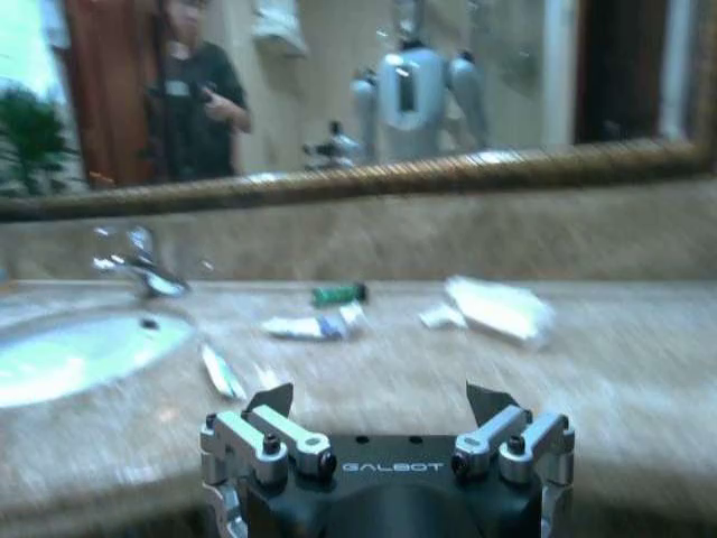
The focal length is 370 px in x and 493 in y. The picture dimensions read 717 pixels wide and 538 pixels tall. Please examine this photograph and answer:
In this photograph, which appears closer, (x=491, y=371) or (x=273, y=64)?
(x=491, y=371)

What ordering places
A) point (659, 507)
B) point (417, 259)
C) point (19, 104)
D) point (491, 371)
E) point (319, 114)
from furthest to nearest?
1. point (319, 114)
2. point (19, 104)
3. point (417, 259)
4. point (491, 371)
5. point (659, 507)

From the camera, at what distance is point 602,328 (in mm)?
478

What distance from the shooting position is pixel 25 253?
919 mm

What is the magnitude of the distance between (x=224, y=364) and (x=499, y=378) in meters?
0.35

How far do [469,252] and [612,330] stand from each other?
25.2cm

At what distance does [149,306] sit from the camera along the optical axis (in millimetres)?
776

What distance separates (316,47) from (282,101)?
1.117ft

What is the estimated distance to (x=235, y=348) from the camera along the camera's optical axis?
0.54 meters

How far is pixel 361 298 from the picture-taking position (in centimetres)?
66.0

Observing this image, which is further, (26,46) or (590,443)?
(26,46)

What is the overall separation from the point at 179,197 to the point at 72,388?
1.354ft

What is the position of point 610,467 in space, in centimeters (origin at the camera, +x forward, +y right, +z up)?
(29.7, 20.6, -11.8)

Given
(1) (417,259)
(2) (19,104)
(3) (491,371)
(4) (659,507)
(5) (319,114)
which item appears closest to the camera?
(4) (659,507)

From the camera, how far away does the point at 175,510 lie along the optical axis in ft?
1.13

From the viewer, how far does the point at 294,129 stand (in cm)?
240.4

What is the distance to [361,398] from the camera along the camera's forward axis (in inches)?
15.82

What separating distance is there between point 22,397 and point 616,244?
0.87m

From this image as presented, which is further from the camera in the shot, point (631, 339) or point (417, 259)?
point (417, 259)

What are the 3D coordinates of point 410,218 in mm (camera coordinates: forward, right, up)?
(698, 95, 85)

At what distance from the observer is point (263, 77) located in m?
2.44

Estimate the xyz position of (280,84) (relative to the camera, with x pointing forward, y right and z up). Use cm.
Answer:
(242.2, -53.6, 96.5)

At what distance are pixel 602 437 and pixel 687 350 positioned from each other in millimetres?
201
